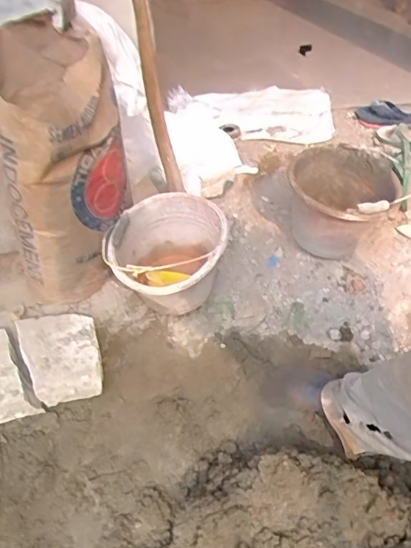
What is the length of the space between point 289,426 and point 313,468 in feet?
0.537

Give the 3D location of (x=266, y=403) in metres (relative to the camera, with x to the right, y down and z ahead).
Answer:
(0.130, 0.278, 1.043)

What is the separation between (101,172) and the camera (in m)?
1.013

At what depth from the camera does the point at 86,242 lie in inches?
42.66

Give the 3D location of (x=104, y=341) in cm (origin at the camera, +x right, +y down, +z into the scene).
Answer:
(-23.5, 15.5, 114.2)

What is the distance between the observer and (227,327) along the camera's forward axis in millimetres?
1164

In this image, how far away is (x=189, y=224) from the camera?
4.061 feet

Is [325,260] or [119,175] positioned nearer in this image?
[119,175]

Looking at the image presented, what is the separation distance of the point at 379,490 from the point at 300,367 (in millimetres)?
318

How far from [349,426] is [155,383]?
1.344 feet

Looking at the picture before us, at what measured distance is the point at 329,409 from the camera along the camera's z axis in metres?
0.962

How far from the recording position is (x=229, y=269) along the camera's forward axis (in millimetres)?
1274

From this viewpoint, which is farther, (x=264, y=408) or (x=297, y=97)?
(x=297, y=97)

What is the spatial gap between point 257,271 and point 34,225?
0.555 meters

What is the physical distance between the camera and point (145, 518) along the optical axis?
0.904 meters

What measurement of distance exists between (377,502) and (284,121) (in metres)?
1.372

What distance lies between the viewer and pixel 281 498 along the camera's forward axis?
864 millimetres

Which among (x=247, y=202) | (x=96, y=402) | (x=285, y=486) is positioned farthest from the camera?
(x=247, y=202)

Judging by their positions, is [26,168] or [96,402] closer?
[26,168]

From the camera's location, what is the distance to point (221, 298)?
122.5cm

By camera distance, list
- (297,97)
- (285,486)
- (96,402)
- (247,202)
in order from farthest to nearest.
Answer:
(297,97)
(247,202)
(96,402)
(285,486)

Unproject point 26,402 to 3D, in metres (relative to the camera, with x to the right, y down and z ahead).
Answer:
(-0.352, 0.253, 0.970)

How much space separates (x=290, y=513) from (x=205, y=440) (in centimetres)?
22.4
